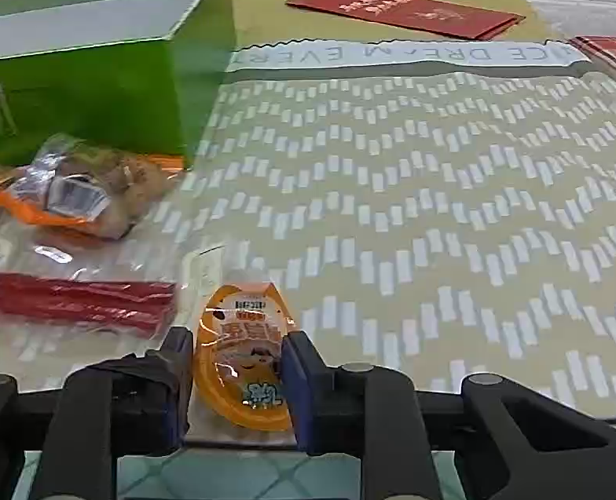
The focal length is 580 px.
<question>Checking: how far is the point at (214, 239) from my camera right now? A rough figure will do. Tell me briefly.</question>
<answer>The point at (214, 239) lies at roughly 9 in from the camera.</answer>
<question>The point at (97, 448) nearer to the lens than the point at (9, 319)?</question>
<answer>Yes.</answer>
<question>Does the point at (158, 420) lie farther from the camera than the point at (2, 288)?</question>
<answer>No.</answer>
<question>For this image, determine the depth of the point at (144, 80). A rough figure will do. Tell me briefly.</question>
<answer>Relative to the camera, the point at (144, 80) sits at a depth of 10 in.</answer>
